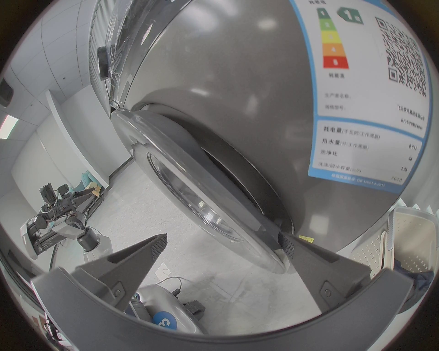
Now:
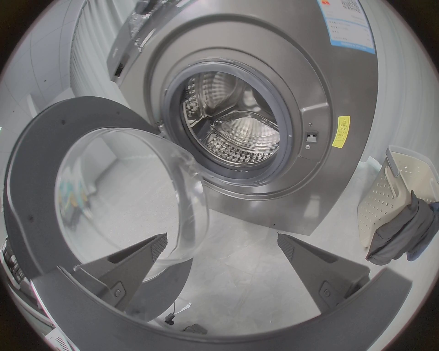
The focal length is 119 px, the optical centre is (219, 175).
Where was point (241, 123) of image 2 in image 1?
hidden
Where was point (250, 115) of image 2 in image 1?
hidden
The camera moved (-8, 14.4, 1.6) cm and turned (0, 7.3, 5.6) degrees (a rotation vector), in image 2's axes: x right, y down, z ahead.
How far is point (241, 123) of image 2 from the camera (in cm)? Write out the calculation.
Match in image 1: hidden, so can't triangulate
Depth ≈ 50.2 cm
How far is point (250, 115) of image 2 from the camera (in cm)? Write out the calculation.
Match in image 1: hidden, so can't triangulate
Depth ≈ 46.1 cm
